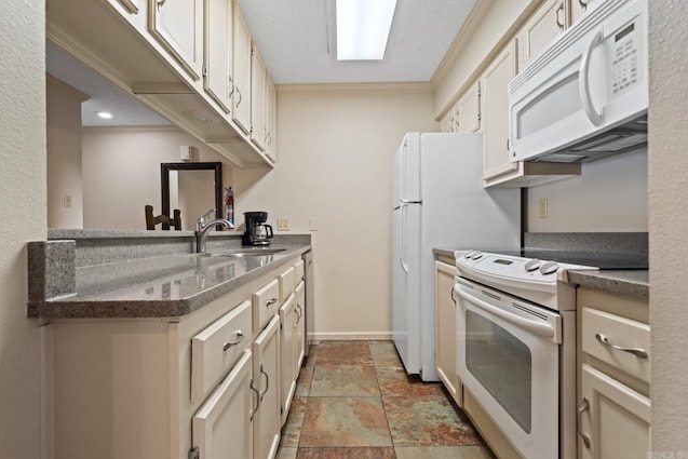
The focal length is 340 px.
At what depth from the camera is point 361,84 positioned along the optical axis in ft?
10.2

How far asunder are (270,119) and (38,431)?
104 inches

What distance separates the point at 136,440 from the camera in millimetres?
581

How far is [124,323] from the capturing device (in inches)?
23.1

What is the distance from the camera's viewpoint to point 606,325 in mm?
839

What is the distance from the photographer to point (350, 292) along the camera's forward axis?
315 cm

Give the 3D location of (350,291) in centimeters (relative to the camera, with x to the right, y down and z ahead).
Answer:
(6, 58, 315)

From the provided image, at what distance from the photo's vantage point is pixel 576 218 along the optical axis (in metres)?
1.76

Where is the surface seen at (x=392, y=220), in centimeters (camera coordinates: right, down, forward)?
(44, -8, 302)

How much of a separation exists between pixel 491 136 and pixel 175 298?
201 cm

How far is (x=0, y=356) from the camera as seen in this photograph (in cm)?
52

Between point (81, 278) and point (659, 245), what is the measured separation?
1206 mm

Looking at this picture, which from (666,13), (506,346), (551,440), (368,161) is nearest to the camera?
(666,13)

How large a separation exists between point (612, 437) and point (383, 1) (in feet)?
7.34

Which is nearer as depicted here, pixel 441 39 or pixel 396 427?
pixel 396 427

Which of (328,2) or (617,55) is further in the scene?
(328,2)

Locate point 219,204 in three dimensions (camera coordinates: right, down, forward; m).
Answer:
(-0.96, -0.19, 2.60)

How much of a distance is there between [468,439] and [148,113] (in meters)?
2.16

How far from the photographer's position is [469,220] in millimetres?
2167

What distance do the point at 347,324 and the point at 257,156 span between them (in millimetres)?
1709

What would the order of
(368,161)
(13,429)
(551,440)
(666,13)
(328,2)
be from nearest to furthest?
(666,13) < (13,429) < (551,440) < (328,2) < (368,161)

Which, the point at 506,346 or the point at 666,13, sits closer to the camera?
the point at 666,13

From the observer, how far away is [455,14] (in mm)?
2142
